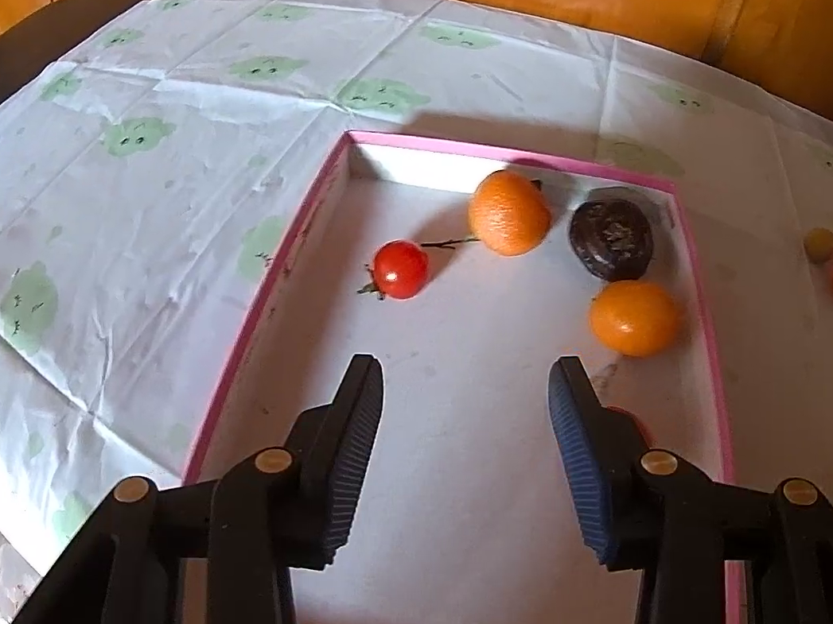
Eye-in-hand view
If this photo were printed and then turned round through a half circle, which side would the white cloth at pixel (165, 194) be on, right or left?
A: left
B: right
B
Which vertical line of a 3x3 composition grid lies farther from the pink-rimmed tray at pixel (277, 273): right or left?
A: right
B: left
A
